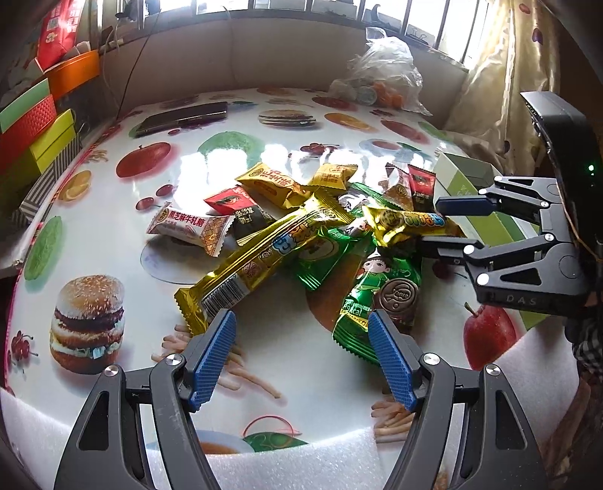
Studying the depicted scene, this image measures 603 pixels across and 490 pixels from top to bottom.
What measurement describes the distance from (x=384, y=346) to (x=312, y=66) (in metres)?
0.63

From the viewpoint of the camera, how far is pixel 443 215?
185 millimetres

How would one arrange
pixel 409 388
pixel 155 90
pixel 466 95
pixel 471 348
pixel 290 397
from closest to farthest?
pixel 409 388
pixel 290 397
pixel 471 348
pixel 155 90
pixel 466 95

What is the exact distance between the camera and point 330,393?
0.12 meters

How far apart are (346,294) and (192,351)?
10.8 cm

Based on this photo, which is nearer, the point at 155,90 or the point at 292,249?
the point at 292,249

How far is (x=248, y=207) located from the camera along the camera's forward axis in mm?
177

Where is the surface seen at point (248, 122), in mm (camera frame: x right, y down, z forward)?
(-78, -199, 308)

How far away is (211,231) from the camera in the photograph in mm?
158

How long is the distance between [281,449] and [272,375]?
4.7 cm

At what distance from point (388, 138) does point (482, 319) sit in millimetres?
303

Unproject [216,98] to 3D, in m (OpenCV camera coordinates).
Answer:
(-0.175, -0.326, 0.388)

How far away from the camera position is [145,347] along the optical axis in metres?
0.12

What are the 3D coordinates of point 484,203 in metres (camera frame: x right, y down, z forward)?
(0.155, -0.042, 0.145)

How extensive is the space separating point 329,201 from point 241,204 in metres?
0.07

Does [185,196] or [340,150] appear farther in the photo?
[340,150]

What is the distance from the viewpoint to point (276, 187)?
191mm

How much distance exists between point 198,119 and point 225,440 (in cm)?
40.6

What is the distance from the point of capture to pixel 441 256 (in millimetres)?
143

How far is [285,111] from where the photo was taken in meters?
0.35

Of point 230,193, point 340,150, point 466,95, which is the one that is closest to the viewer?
point 230,193

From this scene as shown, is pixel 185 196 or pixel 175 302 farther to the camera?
pixel 185 196

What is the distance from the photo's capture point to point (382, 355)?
3.68 inches
